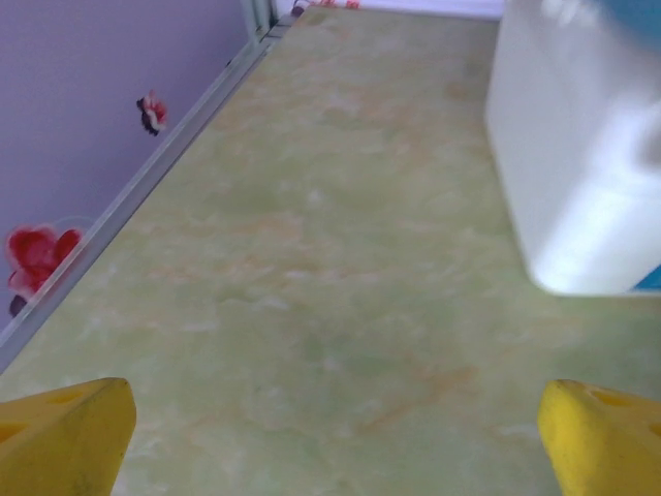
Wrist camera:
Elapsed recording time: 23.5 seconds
How far to the side of the end effector does the storage box at pixel (578,154) lie?
10.6 cm to the right
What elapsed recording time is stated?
23.5 seconds
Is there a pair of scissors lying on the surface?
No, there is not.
Measured only along the gripper's pointing direction, how far away from the fingertips is the storage box at pixel (578,154)?
10.9 cm
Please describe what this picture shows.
A blurry white object with blue parts stands on a green marbled surface beside a pale purple panel with red floral decoration, with two yellow gripper fingers visible at the lower edges.
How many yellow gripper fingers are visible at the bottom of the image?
Two yellow gripper fingers are visible.
